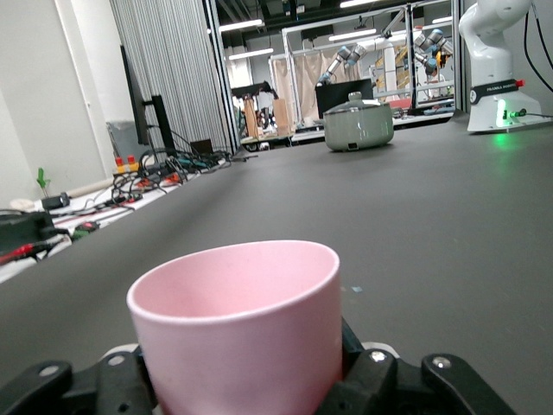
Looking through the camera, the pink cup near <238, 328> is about 9 cm away.
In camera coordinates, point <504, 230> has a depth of 32 cm.
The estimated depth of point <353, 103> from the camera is 115 cm.
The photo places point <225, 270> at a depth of 15 cm.
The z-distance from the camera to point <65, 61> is 237 cm.
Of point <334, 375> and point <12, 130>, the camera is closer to point <334, 375>.
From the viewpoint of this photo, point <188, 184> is 105 cm away.
